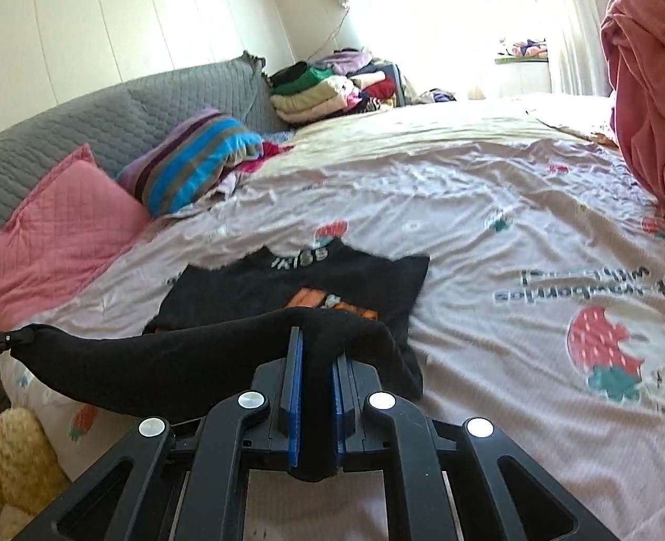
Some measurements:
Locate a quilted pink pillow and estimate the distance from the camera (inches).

(52, 229), 26.9 in

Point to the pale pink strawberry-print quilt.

(501, 229)

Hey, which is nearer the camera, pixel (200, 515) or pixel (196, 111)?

pixel (200, 515)

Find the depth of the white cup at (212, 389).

I can't spot any white cup.

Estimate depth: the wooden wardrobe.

I can't answer that: there isn't a wooden wardrobe in the photo.

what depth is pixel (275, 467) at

2.5 in

